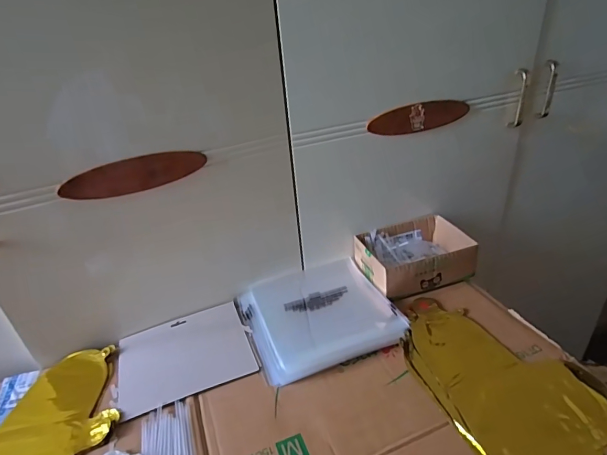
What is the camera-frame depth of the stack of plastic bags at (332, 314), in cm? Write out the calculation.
Edges: (262, 370), (405, 316)
True size parallel to the image plane ~ 25.1 cm
Size in pixels = sqrt((405 - 262)**2 + (370 - 316)**2) = 153 px
Focal length ~ 400 px
Depth = focal length * true size / size in pixels = 400 * 25.1 / 153 = 65.6 cm
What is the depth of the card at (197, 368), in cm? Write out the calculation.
Edges: (117, 383), (246, 335)
True size parallel to the image plane ~ 21.4 cm
Size in pixels = sqrt((246 - 117)**2 + (383 - 335)**2) = 138 px
Depth = focal length * true size / size in pixels = 400 * 21.4 / 138 = 62.0 cm
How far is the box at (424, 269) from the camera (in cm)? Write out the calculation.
Edges: (361, 272), (476, 241)
True size parallel to the image plane ~ 21.4 cm
Size in pixels = sqrt((476 - 361)**2 + (272 - 241)**2) = 119 px
Depth = focal length * true size / size in pixels = 400 * 21.4 / 119 = 71.9 cm
